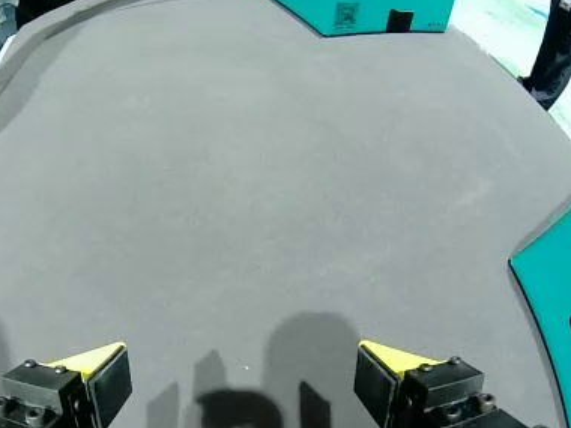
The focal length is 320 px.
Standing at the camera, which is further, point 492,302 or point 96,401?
point 492,302

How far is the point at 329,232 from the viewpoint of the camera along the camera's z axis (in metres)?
0.264

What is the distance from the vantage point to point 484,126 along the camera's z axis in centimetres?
36.1

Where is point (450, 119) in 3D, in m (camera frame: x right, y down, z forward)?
(0.214, -0.122, 0.359)

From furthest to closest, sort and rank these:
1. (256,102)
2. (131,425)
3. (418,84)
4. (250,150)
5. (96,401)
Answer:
(418,84), (256,102), (250,150), (131,425), (96,401)

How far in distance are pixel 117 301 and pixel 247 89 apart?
0.274m

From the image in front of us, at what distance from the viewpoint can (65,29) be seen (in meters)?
0.505

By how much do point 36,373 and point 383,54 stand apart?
0.516 m

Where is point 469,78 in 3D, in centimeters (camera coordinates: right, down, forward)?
(30.6, -22.1, 42.5)

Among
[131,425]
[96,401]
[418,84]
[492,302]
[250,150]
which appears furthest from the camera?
[418,84]

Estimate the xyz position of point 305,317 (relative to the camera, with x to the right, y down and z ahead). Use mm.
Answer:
(16, 76, 226)

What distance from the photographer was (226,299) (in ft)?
0.751

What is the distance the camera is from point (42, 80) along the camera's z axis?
1.280ft

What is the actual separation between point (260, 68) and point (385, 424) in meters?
0.402

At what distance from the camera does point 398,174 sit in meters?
0.302

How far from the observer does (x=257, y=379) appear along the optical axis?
20.0 centimetres

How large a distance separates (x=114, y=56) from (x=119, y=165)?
0.258m

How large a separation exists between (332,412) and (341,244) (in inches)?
5.20

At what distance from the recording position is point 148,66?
388 millimetres

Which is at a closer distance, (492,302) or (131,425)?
(131,425)

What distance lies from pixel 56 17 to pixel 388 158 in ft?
2.913

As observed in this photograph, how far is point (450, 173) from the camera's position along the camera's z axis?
30.9 cm

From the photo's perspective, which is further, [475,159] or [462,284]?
[475,159]
